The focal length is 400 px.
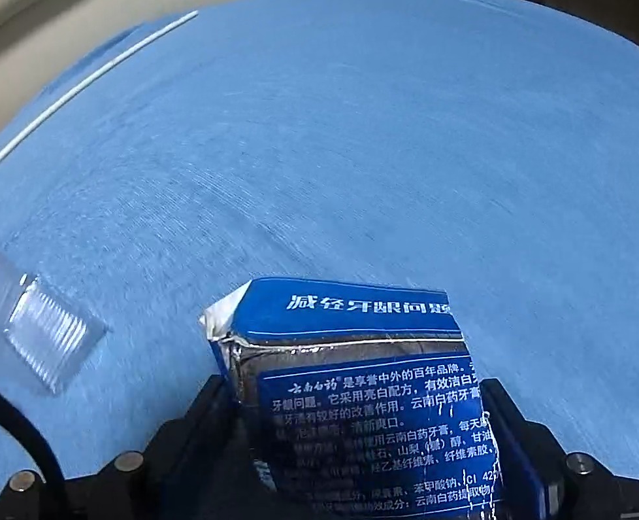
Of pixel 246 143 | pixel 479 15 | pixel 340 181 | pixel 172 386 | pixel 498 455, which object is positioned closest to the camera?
pixel 498 455

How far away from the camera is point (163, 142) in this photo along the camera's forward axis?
24.9 cm

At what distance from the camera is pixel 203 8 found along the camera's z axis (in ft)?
1.597

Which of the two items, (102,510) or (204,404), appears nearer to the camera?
(102,510)

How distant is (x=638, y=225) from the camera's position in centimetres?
14.8

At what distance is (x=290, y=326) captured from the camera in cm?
9.6

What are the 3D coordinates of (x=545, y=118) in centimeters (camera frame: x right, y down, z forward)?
(13.6, -8.8, 20.6)

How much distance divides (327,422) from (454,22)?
0.370 m

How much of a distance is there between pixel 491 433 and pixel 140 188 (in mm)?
219

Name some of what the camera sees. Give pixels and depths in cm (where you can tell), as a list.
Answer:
- clear plastic box (46, 332)
- thin white stick (70, 93): 37.4 cm
- crumpled blue carton (376, 401): 8.4 cm
- blue tablecloth (474, 139): 19.9 cm

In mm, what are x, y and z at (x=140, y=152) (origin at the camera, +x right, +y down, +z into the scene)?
(-122, -73, 248)

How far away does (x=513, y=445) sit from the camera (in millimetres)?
75

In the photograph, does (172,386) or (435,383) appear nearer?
(435,383)

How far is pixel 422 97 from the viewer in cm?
23.3

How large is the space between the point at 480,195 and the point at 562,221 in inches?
1.60

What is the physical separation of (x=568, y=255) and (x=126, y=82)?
1.325ft

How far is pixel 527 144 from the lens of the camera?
19.2 centimetres

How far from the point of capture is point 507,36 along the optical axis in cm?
29.2
